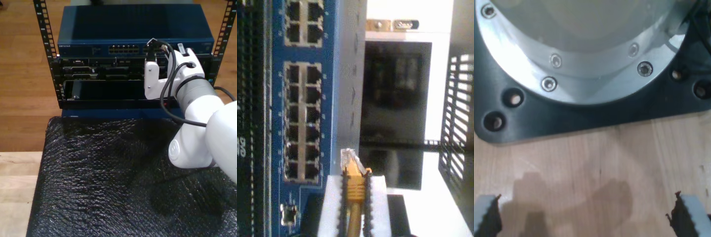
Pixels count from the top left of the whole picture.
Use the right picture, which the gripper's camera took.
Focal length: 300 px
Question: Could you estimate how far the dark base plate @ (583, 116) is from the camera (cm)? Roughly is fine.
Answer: Roughly 17 centimetres

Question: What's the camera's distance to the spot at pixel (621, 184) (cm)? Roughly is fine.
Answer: Roughly 17 centimetres

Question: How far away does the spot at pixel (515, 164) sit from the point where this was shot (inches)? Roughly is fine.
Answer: Roughly 7 inches

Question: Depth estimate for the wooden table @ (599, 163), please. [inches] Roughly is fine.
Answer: Roughly 7 inches

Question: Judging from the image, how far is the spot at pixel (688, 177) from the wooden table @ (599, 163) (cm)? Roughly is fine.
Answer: Roughly 5 centimetres

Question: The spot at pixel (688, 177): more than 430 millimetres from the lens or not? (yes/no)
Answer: No

